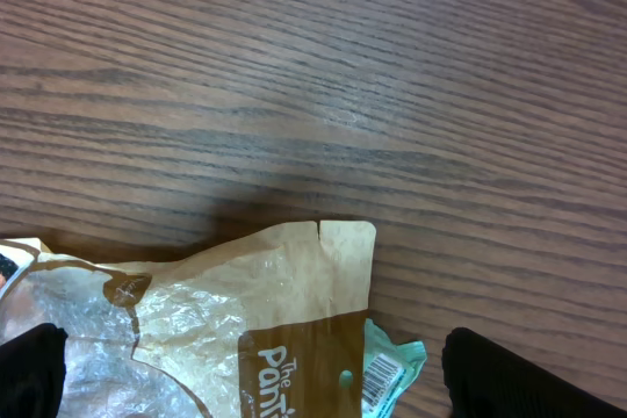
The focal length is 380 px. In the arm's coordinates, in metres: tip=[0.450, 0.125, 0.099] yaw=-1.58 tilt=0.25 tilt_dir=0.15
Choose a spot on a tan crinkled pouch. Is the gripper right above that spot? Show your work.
Tan crinkled pouch: pixel (237, 319)
Spot straight below the gripper: (270, 263)
Error right in the picture ≈ -0.013 m
Error up in the picture ≈ -0.022 m
Picture right, in the arm's axes = (cos(yaw), sin(yaw)) = (cos(-1.58), sin(-1.58)) = (-0.009, -1.000)
Picture up, in the arm's axes = (-sin(yaw), cos(yaw)) = (1.000, -0.009)
Move = error right × picture right + error up × picture up = -0.013 × (-0.009, -1.000) + (-0.022) × (1.000, -0.009) = (-0.022, 0.013) m
Goal = tip + move = (0.450, 0.125) + (-0.022, 0.013) = (0.428, 0.138) m
Distance to move = √((-0.022)² + 0.013²) = 0.026 m
Lined up (within 0.02 m)? 0.026 ≥ 0.02, so no
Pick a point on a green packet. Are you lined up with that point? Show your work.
Green packet: pixel (391, 361)
Spot straight below the gripper: (270, 263)
Error right in the picture ≈ 0.061 m
Error up in the picture ≈ -0.057 m
Picture right, in the arm's axes = (cos(yaw), sin(yaw)) = (cos(-1.58), sin(-1.58)) = (-0.009, -1.000)
Picture up, in the arm's axes = (-sin(yaw), cos(yaw)) = (1.000, -0.009)
Move = error right × picture right + error up × picture up = 0.061 × (-0.009, -1.000) + (-0.057) × (1.000, -0.009) = (-0.058, -0.060) m
Goal = tip + move = (0.450, 0.125) + (-0.058, -0.060) = (0.392, 0.065) m
Distance to move = √((-0.058)² + (-0.060)²) = 0.083 m
Lined up (within 0.02 m)? 0.083 ≥ 0.02, so no
